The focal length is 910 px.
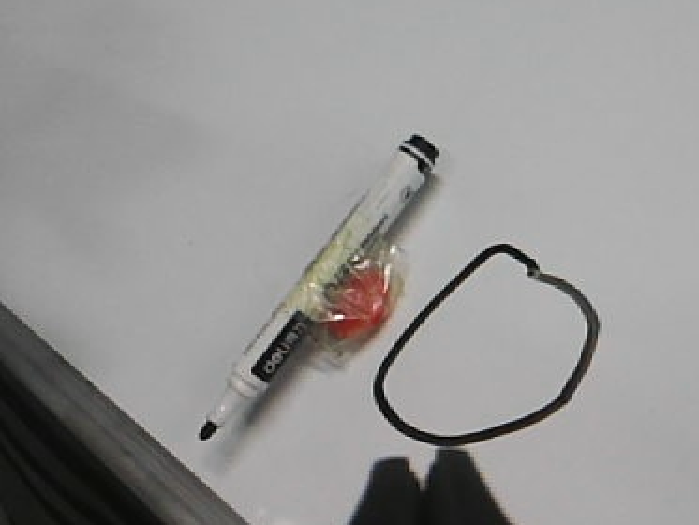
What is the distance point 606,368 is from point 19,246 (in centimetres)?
32.3

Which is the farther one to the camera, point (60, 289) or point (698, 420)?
point (60, 289)

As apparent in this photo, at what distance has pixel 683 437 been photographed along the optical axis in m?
0.277

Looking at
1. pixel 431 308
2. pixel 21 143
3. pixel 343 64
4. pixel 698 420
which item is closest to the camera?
pixel 698 420

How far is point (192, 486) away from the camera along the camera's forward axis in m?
0.364

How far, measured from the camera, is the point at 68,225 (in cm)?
47.9

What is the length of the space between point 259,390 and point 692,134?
7.26 inches

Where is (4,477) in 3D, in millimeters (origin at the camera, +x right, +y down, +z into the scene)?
(-291, 183, 812)

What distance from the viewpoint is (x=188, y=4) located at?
50.6 centimetres

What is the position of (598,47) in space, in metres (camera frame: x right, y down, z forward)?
(0.098, -0.084, 0.354)

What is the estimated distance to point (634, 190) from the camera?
1.051ft

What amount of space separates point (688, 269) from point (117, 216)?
0.281 metres

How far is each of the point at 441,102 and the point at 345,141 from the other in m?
0.047

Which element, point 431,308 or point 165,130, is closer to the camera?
point 431,308

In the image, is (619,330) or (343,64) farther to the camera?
(343,64)

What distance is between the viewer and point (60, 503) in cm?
66.2

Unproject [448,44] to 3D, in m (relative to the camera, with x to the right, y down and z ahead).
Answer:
(0.043, -0.094, 0.396)

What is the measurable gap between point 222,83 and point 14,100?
161 mm

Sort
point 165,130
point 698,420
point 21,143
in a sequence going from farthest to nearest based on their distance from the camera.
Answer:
point 21,143, point 165,130, point 698,420

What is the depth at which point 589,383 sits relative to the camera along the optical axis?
30.0 centimetres

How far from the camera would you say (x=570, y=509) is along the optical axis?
286 mm

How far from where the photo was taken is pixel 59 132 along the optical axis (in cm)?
51.9
